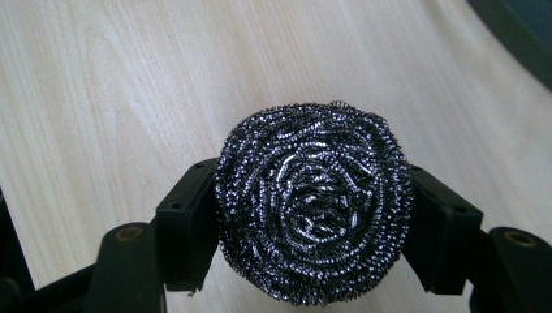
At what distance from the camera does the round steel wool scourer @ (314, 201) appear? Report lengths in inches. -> About 2.5 inches from the camera.
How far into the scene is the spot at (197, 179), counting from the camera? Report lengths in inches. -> 3.1 inches or so.
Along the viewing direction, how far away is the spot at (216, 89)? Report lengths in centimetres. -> The depth is 13.5 centimetres.
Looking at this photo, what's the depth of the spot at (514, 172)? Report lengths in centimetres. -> I'd estimate 12.6 centimetres.
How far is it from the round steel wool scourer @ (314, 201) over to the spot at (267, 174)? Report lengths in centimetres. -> That's roughly 1.2 centimetres.
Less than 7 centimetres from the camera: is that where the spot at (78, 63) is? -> No
